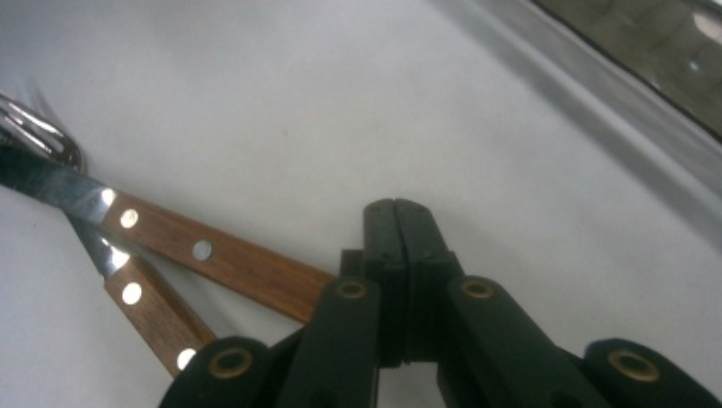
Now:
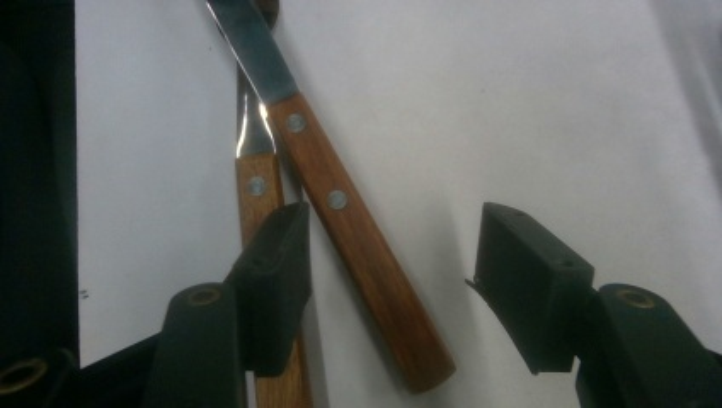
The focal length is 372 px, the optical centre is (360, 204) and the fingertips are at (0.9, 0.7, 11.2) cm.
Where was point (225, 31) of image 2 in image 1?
[36, 197]
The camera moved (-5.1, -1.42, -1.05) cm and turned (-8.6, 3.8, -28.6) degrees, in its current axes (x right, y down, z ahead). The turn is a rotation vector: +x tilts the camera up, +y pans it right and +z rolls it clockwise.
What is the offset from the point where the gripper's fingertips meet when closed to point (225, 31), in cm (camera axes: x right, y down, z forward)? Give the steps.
In image 1: (36, 197)
Lens distortion: small
Without the rotation = (36, 197) rotated by (8.6, -3.8, 28.6) degrees = (36, -39)
Shift in x = 36 - 225 = -189 px
Pixels from centre = 36 - 360 = -324 px
Depth = (focal length · move right - pixels from centre · move ahead) / shift = (372 · (-5.1) - (-324) · (-1.05)) / (-189) = (-1897.2 - 340.2) / (-189) = -2237.4 / (-189) = 11.8 cm
Right of the camera = (x - centre x) · depth / focal length = (225 - 360) · 11.8 / 372 = -4.3 cm
Down from the camera = (y - centre y) · depth / focal length = (31 - 204) · 11.8 / 372 = -5.5 cm
Offset = (right, down, depth) - fingertips = (-4.3, -5.5, 11.8) - (0.9, 0.7, 11.2) = (-5.2, -6.2, 0.6) cm
Would the fingertips close on that exact spot? no
